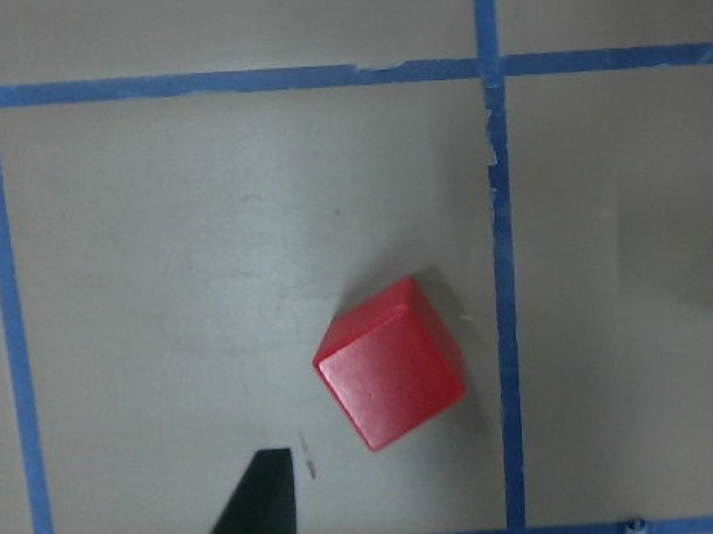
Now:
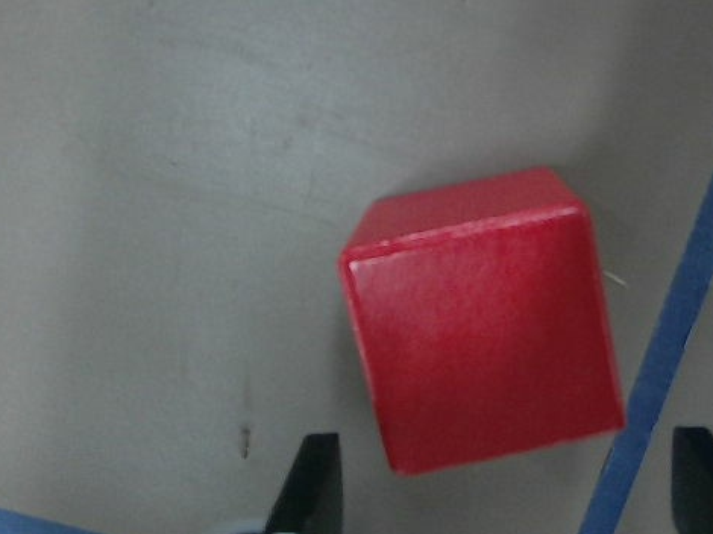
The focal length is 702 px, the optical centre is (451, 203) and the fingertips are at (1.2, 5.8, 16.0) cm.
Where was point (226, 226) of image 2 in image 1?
[263, 361]
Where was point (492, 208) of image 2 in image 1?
[375, 314]
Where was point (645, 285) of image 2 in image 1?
[483, 315]
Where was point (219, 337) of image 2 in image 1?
[279, 419]
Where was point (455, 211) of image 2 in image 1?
[361, 320]
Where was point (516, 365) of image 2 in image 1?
[403, 381]
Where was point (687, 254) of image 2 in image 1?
[497, 292]
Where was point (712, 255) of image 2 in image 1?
[510, 288]
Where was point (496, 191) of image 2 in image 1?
[380, 301]
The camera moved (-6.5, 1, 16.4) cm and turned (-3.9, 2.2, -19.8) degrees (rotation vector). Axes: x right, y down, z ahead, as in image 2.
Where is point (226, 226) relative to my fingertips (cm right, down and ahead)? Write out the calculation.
In image 1: (263, 361)
Lens distortion: small, but the shift is too small to rely on once the turn is undone
Depth by eye ≈ 18.2 cm
Right of the camera = (x - centre x) · depth / focal length = (226 - 451) · 18.2 / 702 = -5.8 cm
Down from the camera = (y - centre y) · depth / focal length = (226 - 203) · 18.2 / 702 = 0.6 cm
Offset = (right, down, depth) - fingertips = (-5.8, 0.6, 18.2) - (1.2, 5.8, 16.0) = (-7.0, -5.2, 2.2) cm
Between the fingers? no
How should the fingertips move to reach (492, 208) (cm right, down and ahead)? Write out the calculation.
In image 1: (375, 314)
Lens distortion: small
With the camera's turn undone = (375, 314) rotated by (3.9, -2.2, 19.8) degrees = (324, 230)
Shift in x = 324 - 492 = -168 px
Pixels from centre = 324 - 451 = -127 px
Depth = (focal length · move right - pixels from centre · move ahead) / shift = (702 · (-6.5) - (-127) · 16.4) / (-168) = (-4563 - (-2082.8)) / (-168) = -2480.2 / (-168) = 14.8 cm
Right of the camera = (x - centre x) · depth / focal length = (492 - 451) · 14.8 / 702 = 0.9 cm
Down from the camera = (y - centre y) · depth / focal length = (208 - 203) · 14.8 / 702 = 0.1 cm
Offset = (right, down, depth) - fingertips = (0.9, 0.1, 14.8) - (1.2, 5.8, 16.0) = (-0.3, -5.7, -1.2) cm
Between the fingers? no
